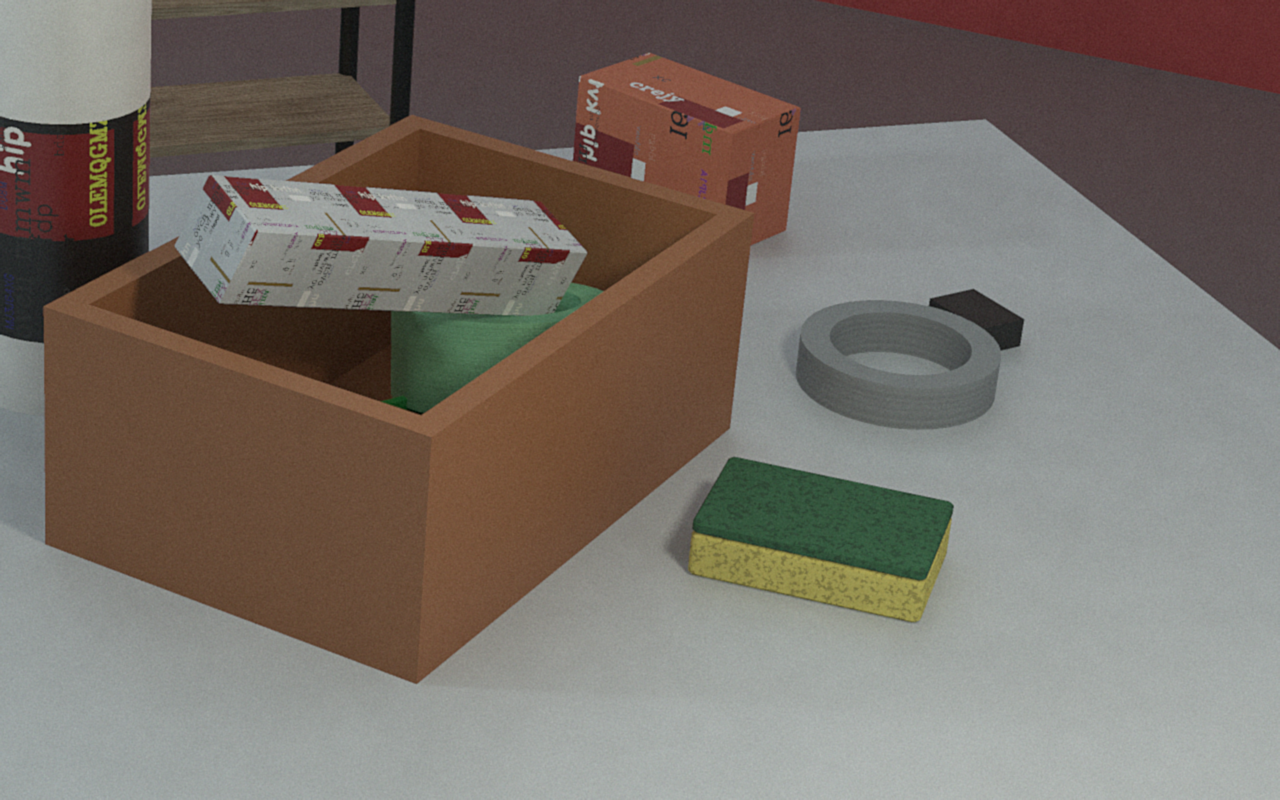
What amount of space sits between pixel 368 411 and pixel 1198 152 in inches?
129.11

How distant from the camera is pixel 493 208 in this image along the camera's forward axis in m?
1.378

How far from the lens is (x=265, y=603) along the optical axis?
127.2 cm

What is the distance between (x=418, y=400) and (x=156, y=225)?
32.0cm

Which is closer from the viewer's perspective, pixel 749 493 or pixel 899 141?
pixel 749 493

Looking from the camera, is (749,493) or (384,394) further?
(384,394)

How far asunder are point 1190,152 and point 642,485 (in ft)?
10.031

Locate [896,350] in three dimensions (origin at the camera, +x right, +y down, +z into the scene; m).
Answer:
(0.140, -0.027, 1.585)

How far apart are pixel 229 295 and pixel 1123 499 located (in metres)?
0.473

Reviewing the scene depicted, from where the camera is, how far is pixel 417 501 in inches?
47.61

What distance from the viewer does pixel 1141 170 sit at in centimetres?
424.1

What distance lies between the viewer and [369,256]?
4.259 feet

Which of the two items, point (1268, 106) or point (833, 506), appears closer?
point (833, 506)

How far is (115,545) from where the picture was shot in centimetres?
130.4

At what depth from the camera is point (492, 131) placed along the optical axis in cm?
415.7

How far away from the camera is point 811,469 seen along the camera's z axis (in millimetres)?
1456

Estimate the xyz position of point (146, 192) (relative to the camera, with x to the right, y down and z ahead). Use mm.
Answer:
(-242, -102, 1425)
